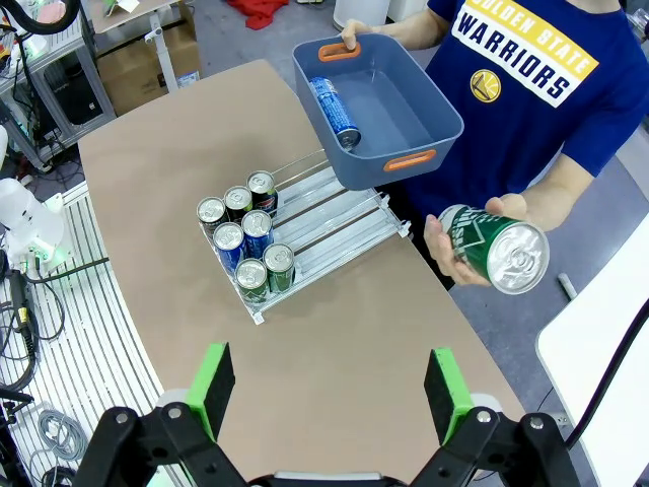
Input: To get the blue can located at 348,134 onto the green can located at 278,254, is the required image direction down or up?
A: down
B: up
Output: A: down
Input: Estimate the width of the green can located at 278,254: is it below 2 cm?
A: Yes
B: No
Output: B: No
